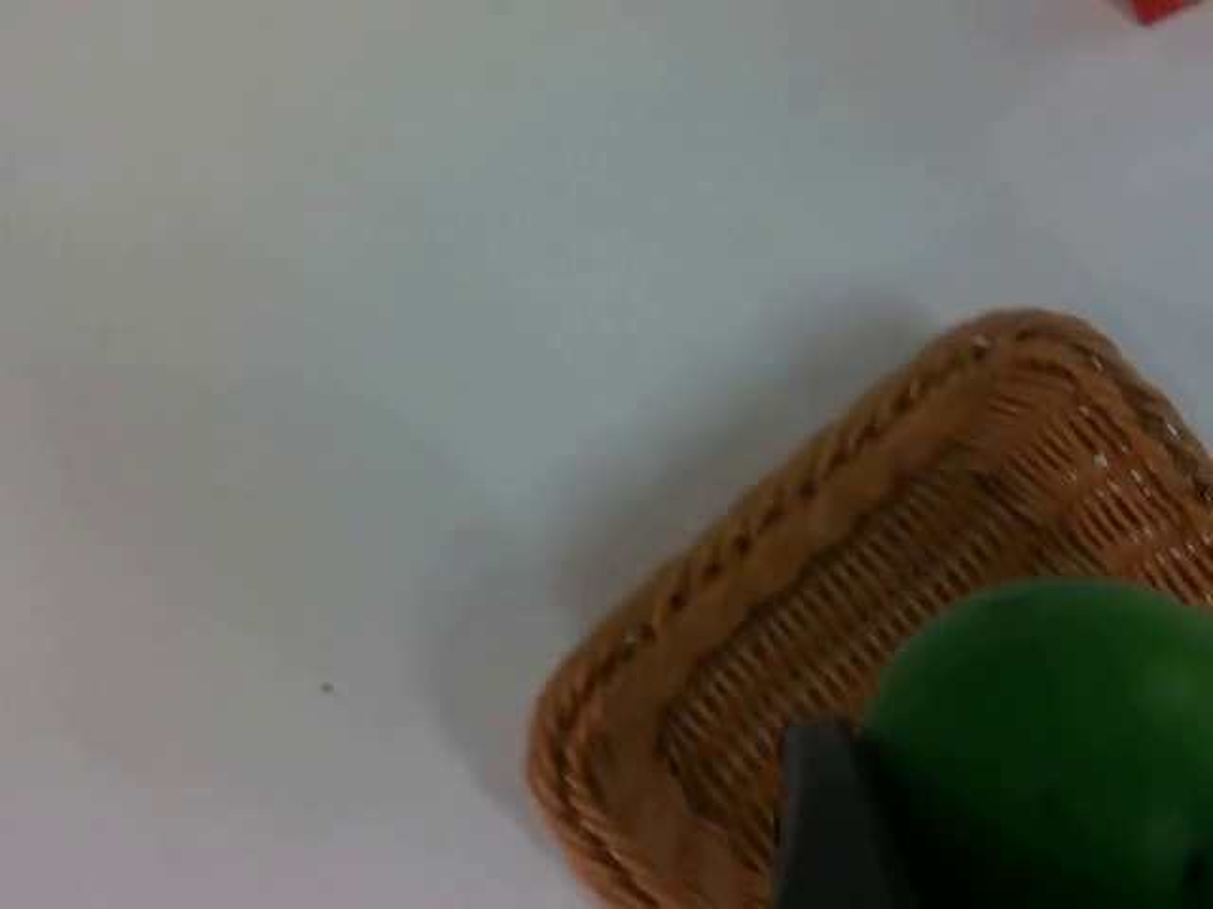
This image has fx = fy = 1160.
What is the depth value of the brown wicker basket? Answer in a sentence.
Along the camera's viewing axis, the brown wicker basket is 335 mm out.
